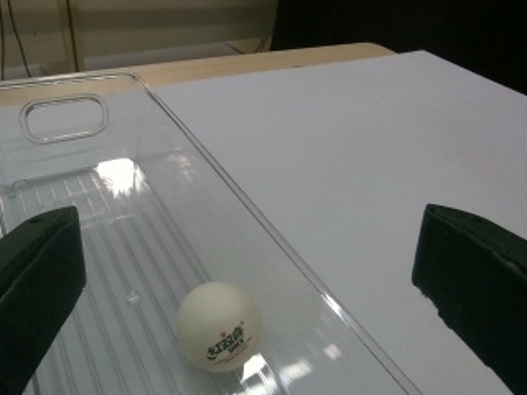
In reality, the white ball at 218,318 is 3.8 cm wide.
